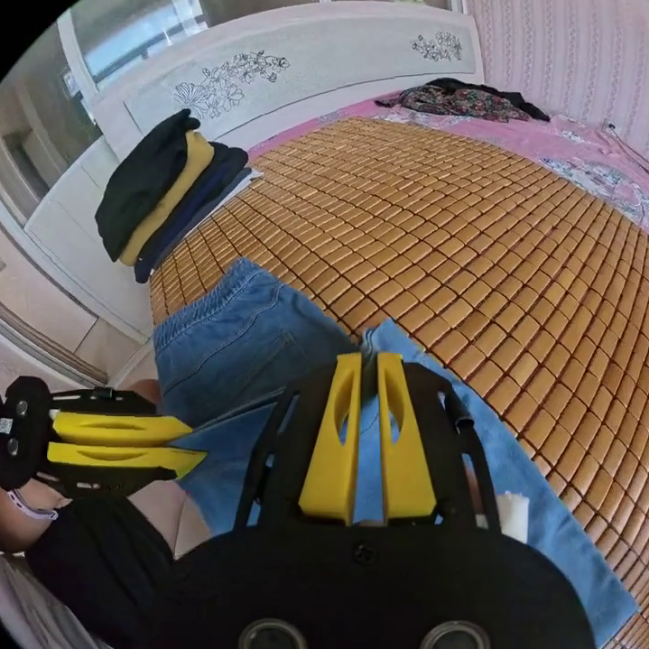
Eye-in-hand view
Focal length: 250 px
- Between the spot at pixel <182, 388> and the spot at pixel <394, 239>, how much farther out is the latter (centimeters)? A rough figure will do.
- 10 centimetres
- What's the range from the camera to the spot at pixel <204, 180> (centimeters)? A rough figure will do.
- 62 centimetres
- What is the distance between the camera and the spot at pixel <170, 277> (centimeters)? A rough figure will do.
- 59 centimetres
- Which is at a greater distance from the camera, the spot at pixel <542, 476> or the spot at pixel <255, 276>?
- the spot at pixel <255, 276>
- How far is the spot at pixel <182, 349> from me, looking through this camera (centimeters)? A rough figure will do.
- 36 centimetres
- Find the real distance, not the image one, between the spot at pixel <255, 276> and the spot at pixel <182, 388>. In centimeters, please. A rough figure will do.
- 19 centimetres
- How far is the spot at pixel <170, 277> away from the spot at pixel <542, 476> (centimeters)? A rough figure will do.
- 80 centimetres
